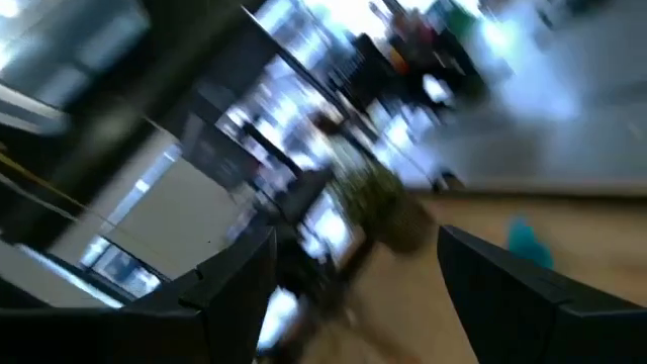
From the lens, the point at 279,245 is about 69cm away.
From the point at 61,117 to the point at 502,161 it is 355cm.
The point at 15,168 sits 290cm from the camera.
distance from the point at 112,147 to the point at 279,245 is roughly 305cm
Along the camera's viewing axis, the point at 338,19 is 305cm out.
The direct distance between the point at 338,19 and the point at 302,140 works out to 117cm.
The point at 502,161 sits 203cm from the camera.
